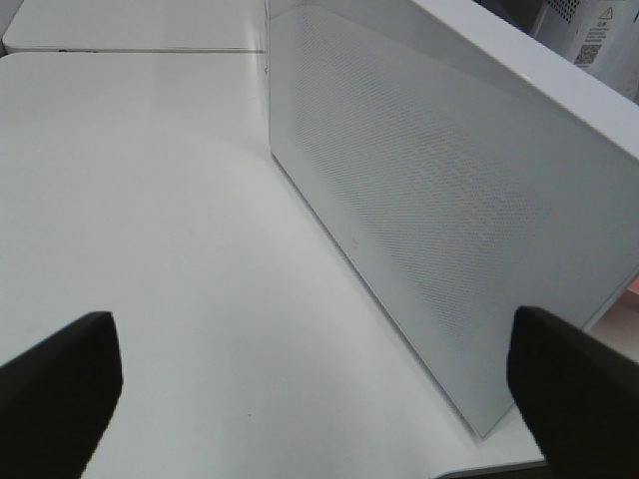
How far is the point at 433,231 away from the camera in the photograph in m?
0.32

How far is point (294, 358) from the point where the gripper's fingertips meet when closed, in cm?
28.6

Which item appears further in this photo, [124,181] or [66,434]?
[124,181]

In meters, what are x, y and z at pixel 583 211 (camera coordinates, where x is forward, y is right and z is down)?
(0.216, 0.116, -0.003)

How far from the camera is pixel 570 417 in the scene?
0.320 ft

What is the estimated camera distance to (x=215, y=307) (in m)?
0.42

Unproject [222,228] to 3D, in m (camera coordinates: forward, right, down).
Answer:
(0.480, -0.093, 0.010)

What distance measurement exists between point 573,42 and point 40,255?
1.757 ft

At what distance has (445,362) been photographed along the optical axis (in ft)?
1.21

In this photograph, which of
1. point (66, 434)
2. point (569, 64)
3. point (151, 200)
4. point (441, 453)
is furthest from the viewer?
point (151, 200)

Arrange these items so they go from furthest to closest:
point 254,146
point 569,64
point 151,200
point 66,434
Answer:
point 254,146 → point 151,200 → point 569,64 → point 66,434

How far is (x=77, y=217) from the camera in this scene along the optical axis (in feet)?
1.58

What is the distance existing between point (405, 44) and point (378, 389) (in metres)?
0.25

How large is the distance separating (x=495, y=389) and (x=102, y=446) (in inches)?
10.59

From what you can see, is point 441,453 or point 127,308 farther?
point 127,308

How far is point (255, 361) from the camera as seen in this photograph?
0.39 metres

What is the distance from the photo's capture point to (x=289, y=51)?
42.1 centimetres

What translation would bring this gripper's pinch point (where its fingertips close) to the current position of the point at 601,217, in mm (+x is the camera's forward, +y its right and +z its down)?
(89, 120, -32)

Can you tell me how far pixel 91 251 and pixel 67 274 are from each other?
2.9 centimetres

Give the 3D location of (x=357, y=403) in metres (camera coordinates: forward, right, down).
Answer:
(0.373, 0.030, 0.140)

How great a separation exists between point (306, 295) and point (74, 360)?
0.34m

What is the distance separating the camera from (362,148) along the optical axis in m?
0.36

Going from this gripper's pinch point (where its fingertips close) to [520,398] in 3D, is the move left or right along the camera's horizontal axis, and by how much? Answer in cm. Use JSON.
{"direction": "right", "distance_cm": 4.8}

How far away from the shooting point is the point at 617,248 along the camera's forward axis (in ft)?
0.68

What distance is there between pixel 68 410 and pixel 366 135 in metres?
0.29

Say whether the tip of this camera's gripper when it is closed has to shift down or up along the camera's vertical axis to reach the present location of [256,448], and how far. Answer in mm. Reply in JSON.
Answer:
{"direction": "down", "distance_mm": 131}

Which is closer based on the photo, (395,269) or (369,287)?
(395,269)
